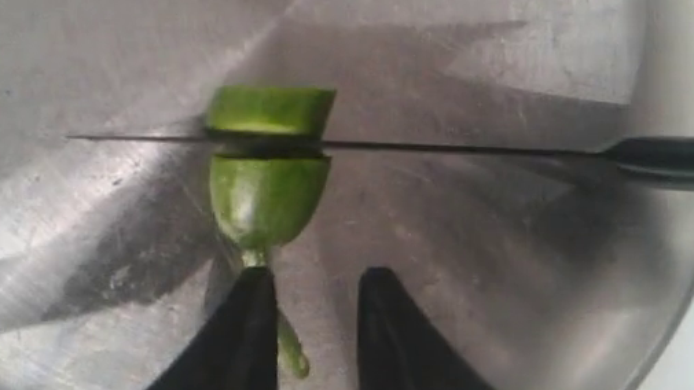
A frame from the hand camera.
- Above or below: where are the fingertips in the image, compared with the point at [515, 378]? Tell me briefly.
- The fingertips appear above the point at [515, 378] in the image.
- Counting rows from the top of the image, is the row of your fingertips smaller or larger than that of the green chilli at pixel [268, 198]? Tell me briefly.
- The row number is larger for the fingertips.
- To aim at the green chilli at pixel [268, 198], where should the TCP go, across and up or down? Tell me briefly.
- 0.9 cm to the left and 1.7 cm up.
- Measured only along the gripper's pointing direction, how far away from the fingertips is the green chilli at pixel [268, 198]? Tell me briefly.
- Close to 1.3 cm.
